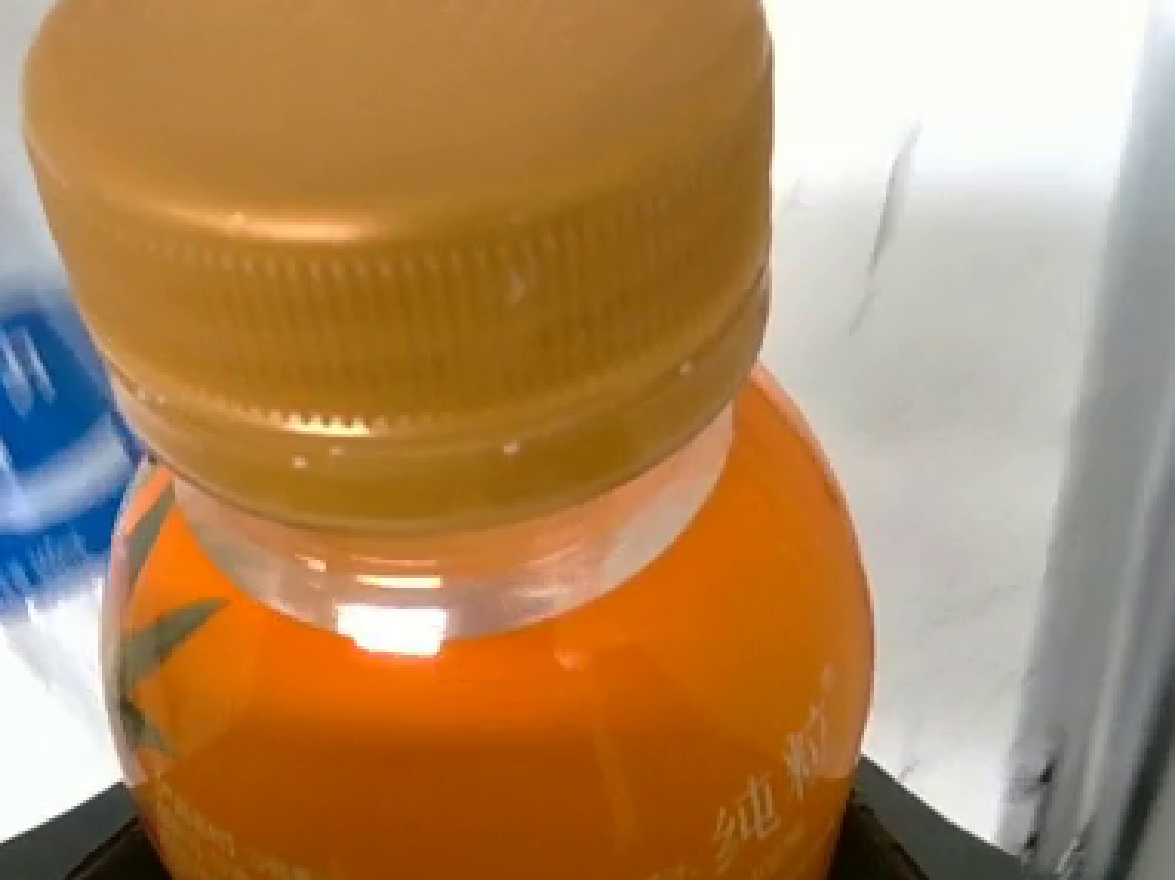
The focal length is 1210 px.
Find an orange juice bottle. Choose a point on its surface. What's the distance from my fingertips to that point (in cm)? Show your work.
Where the fingertips would meet: at (527, 737), depth ~ 14.9 cm
Orange juice bottle: at (490, 740), depth ~ 7.9 cm
Ahead = object depth - fingertip depth = 7.9 - 14.9 = -7.0 cm
Right of the fingertips ~ 0.1 cm
Down from the fingertips ~ -0.8 cm
Straight-line distance = sqrt(ahead**2 + right**2 + down**2) = sqrt((-7.0)**2 + 0.1**2 + (-0.8)**2) = 7.0 cm
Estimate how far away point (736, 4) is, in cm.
6.7
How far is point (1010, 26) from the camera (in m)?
0.28
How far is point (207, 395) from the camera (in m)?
0.07
